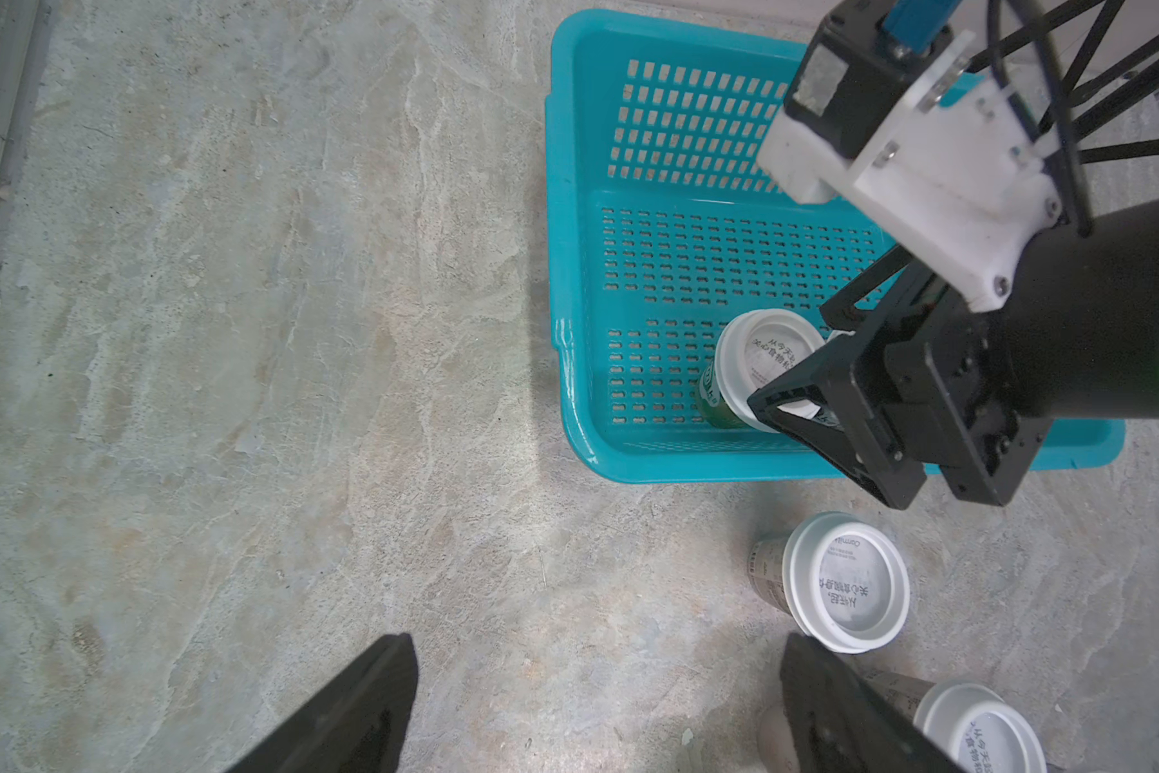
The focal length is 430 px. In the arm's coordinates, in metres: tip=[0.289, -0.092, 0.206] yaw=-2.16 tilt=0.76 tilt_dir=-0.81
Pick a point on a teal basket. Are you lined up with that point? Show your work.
Teal basket: pixel (561, 269)
Spot straight below the gripper: (541, 570)
Gap right in the image: about -0.001 m
Gap up in the image: about 0.141 m
Image right, in the arm's axes = (cos(yaw), sin(yaw)) = (cos(-2.16), sin(-2.16)) = (-0.556, -0.831)
Image up, in the arm's axes = (-sin(yaw), cos(yaw)) = (0.831, -0.556)
Move = gap right * image right + gap up * image up = -0.001 * (-0.556, -0.831) + 0.141 * (0.831, -0.556) = (0.118, -0.078) m
New position = tip + move = (0.289, -0.092) + (0.118, -0.078) = (0.407, -0.170) m
Distance to move = sqrt(0.118^2 + (-0.078)^2) = 0.141 m
Lined up (within 0.02 m)? 0.141 >= 0.02, so no
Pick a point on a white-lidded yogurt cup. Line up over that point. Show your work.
White-lidded yogurt cup: pixel (763, 362)
Spot straight below the gripper: (541, 570)
Gap right in the image: about 0.126 m
Gap up in the image: about 0.114 m
Image right, in the arm's axes = (cos(yaw), sin(yaw)) = (cos(-2.16), sin(-2.16)) = (-0.556, -0.831)
Image up, in the arm's axes = (-sin(yaw), cos(yaw)) = (0.831, -0.556)
Move = gap right * image right + gap up * image up = 0.126 * (-0.556, -0.831) + 0.114 * (0.831, -0.556) = (0.025, -0.168) m
New position = tip + move = (0.289, -0.092) + (0.025, -0.168) = (0.314, -0.260) m
Distance to move = sqrt(0.025^2 + (-0.168)^2) = 0.170 m
Lined up before the move (within 0.02 m)? 0.170 >= 0.02, so no
